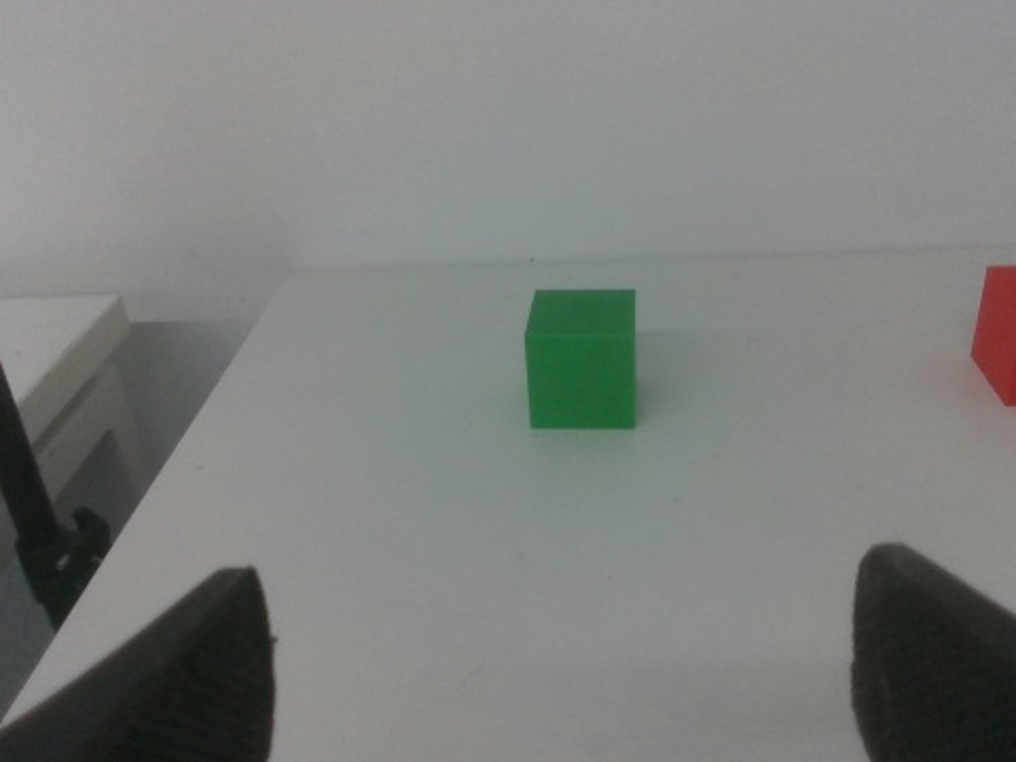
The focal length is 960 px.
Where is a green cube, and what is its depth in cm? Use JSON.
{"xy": [578, 329], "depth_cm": 45.5}
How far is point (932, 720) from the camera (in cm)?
9.9
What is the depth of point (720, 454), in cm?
44.4
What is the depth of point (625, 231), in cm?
64.2
